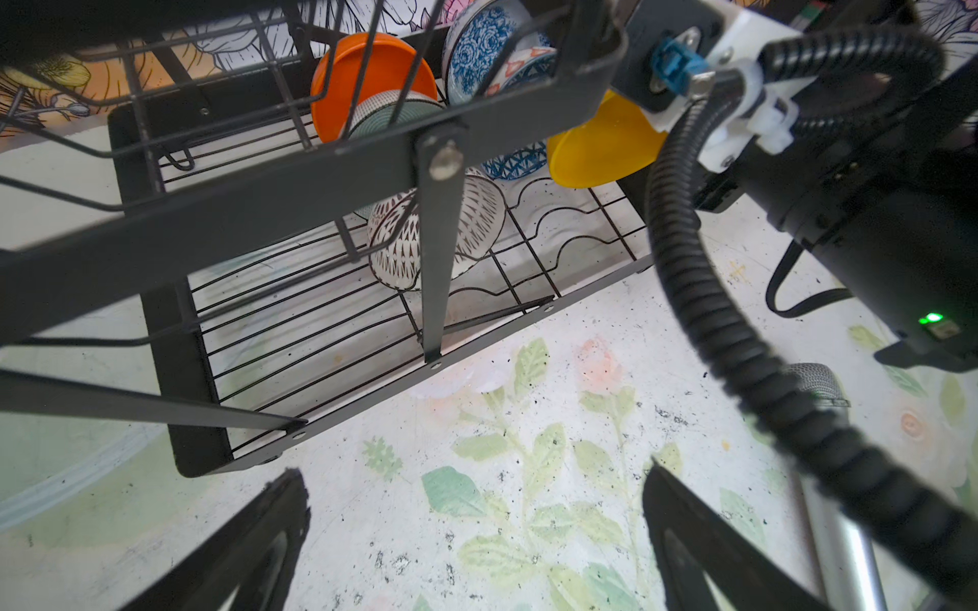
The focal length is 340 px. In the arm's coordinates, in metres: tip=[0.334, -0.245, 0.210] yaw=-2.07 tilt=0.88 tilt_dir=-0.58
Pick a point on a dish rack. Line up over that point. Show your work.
Dish rack: pixel (283, 342)
Spot straight below the gripper: (447, 467)
Error right in the image ≈ -0.141 m
Error up in the image ≈ 0.091 m
Image right, in the arm's axes = (cos(yaw), sin(yaw)) = (cos(-2.07), sin(-2.07)) = (-0.479, -0.878)
Image up, in the arm's axes = (-sin(yaw), cos(yaw)) = (0.878, -0.479)
Move = error right × image right + error up × image up = -0.141 × (-0.479, -0.878) + 0.091 × (0.878, -0.479) = (0.147, 0.080) m
Goal = tip + move = (0.334, -0.245) + (0.147, 0.080) = (0.481, -0.165) m
Length of the move = √(0.147² + 0.080²) = 0.167 m
Lined up to begin with (within 0.02 m)? 0.167 ≥ 0.02, so no
